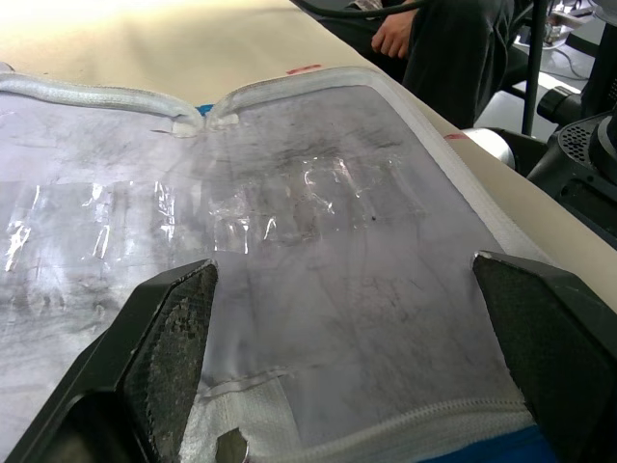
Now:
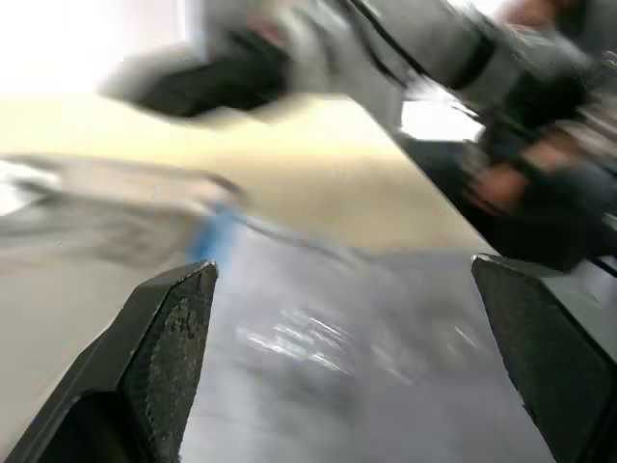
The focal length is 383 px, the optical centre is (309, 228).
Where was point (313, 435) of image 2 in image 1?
hidden
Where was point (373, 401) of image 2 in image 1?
hidden
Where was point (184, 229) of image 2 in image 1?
out of view
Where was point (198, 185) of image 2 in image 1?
out of view
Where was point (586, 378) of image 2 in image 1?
on the gripper
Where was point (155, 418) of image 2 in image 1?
on the gripper
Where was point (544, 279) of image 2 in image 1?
on the gripper
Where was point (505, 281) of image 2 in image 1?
on the gripper
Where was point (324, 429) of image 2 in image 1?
hidden
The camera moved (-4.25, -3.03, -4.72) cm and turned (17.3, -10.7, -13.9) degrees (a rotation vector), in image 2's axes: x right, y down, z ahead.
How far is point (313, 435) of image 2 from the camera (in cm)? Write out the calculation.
Same point in image 1: hidden, so can't triangulate
Depth ≈ 13.6 cm
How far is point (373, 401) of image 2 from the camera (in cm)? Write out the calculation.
Same point in image 1: hidden, so can't triangulate
Depth ≈ 14.9 cm
